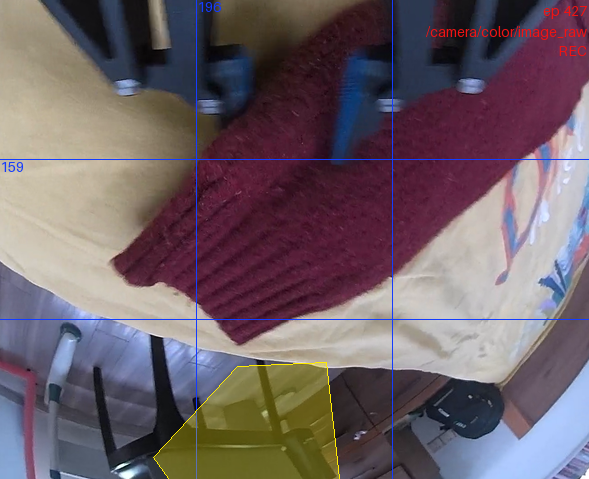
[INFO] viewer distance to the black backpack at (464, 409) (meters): 0.99
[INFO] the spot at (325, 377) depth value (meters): 1.38
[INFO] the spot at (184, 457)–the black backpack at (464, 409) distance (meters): 1.26
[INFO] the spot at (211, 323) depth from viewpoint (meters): 0.16
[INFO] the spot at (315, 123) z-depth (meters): 0.10
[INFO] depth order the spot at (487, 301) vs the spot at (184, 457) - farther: spot at (184, 457)
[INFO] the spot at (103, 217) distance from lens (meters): 0.10
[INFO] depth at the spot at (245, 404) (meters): 1.23
